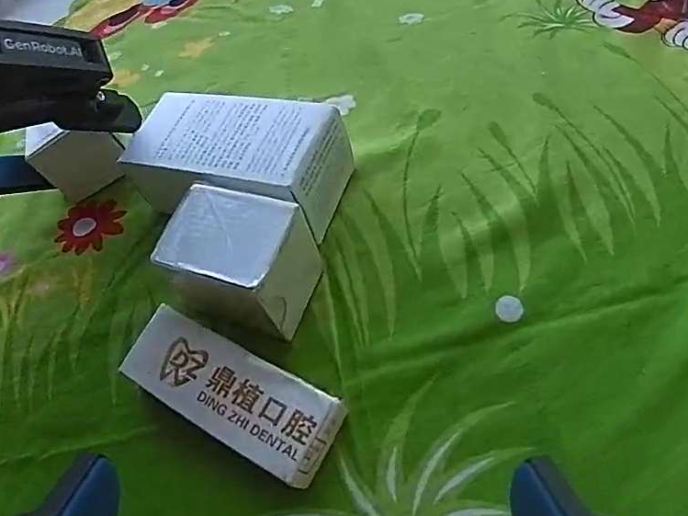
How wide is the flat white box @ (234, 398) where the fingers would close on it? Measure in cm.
3.0cm
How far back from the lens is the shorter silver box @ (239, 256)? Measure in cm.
17.4cm
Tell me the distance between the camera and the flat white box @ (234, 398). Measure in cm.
18.0cm
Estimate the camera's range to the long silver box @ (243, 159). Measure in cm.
19.5cm
